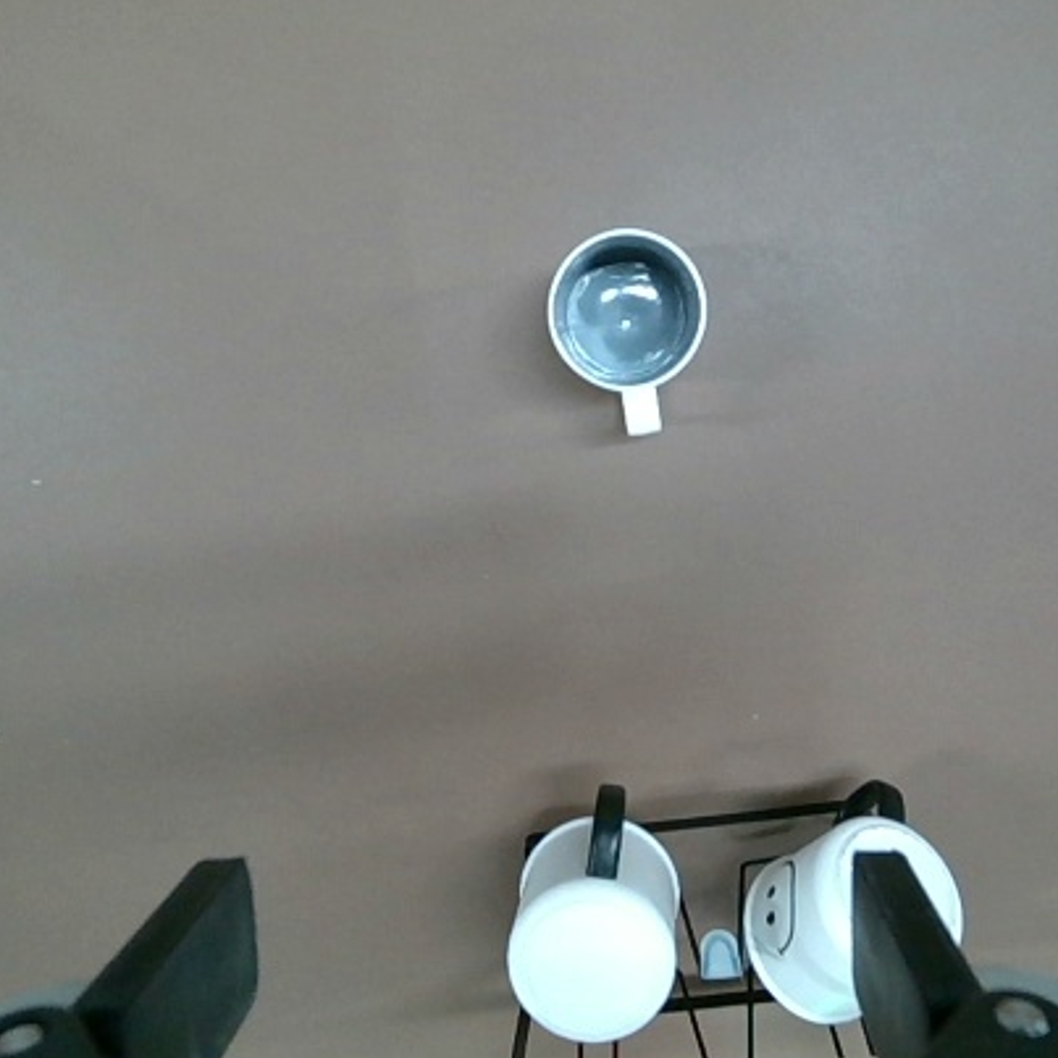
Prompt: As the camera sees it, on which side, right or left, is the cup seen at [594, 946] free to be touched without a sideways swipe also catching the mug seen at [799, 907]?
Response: left

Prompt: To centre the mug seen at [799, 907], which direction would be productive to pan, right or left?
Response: right

